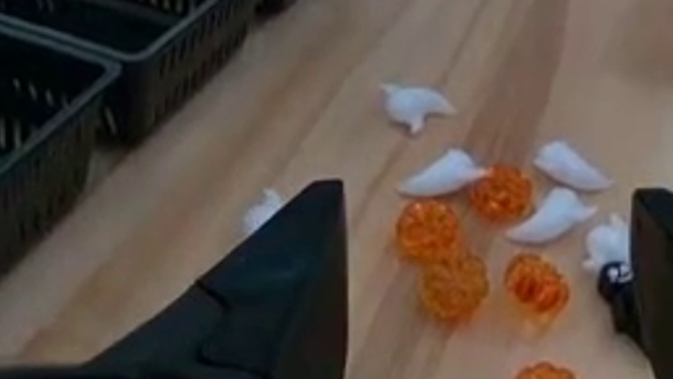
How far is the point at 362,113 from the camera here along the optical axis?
362mm

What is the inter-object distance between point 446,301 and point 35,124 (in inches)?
6.31

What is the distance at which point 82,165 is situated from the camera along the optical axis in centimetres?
30.3

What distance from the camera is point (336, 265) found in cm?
9.1

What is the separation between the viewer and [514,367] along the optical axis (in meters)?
0.27

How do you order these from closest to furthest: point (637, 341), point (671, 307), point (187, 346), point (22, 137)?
1. point (187, 346)
2. point (671, 307)
3. point (637, 341)
4. point (22, 137)

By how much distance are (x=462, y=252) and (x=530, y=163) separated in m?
0.07

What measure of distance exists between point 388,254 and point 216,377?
0.24m

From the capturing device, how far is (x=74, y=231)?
30.8 cm

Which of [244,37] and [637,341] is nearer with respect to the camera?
[637,341]

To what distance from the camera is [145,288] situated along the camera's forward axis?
0.952ft

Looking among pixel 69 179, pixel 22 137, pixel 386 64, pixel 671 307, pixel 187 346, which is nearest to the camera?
pixel 187 346

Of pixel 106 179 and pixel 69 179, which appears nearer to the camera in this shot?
pixel 69 179

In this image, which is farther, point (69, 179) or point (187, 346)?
point (69, 179)

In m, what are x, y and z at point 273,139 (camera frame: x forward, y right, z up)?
(0.348, -0.024, 0.021)

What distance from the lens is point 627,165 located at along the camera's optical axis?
13.54 inches

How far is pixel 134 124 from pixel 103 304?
7.4 centimetres

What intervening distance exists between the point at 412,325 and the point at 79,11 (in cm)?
23.5

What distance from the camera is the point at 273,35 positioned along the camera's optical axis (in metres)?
0.40

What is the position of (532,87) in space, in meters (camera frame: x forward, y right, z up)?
(0.383, 0.091, 0.047)

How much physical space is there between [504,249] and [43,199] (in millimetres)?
156

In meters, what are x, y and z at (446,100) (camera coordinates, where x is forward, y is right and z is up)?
(0.373, 0.049, 0.040)

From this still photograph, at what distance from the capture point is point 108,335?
0.28 m
